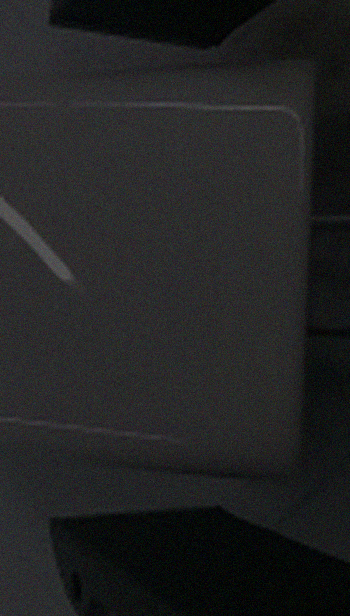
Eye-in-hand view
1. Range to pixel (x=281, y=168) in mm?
approx. 83 mm
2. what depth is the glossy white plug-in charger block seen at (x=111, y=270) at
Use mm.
approx. 87 mm
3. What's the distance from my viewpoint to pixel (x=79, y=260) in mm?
approx. 87 mm
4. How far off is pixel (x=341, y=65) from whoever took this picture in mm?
approx. 109 mm
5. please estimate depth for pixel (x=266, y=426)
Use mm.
approx. 85 mm
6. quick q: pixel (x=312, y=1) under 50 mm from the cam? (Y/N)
N
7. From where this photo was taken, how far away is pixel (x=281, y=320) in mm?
approx. 84 mm
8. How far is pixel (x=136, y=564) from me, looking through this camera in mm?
approx. 78 mm
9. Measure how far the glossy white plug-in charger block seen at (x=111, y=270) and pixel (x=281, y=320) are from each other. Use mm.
approx. 20 mm
